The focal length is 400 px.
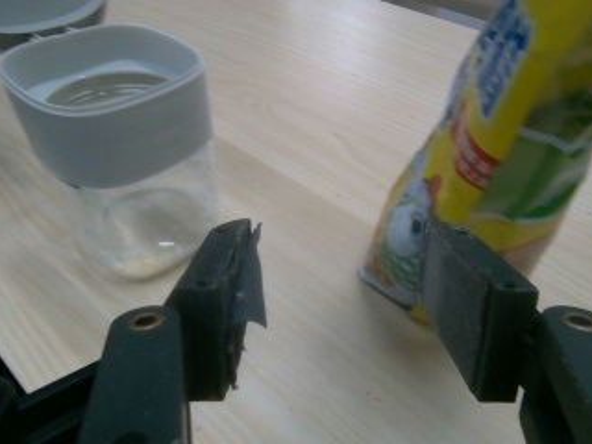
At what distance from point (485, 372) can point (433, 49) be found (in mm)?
466

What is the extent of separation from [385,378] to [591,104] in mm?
136

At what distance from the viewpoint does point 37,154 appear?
0.171 metres

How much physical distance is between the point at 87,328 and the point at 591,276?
278 mm

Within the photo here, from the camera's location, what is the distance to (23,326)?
19.6 cm

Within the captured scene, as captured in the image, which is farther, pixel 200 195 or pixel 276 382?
pixel 200 195

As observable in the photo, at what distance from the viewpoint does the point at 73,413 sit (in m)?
0.062

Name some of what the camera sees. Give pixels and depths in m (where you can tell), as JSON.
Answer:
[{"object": "jar", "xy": [121, 139], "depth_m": 0.155}, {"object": "pouch", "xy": [507, 139]}]

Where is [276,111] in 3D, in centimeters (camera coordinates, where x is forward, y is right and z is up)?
(34.8, -1.7, 9.5)

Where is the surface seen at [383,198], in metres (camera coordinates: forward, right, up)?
(0.274, 0.060, 0.016)

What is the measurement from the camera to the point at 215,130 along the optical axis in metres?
0.324

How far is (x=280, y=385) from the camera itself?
0.595ft

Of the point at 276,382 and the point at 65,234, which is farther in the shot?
the point at 65,234

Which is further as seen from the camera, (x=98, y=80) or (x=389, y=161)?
(x=389, y=161)

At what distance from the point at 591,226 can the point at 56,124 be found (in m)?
0.308

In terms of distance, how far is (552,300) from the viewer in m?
0.221

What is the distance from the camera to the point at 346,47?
0.452 meters

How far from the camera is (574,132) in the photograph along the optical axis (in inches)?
4.45
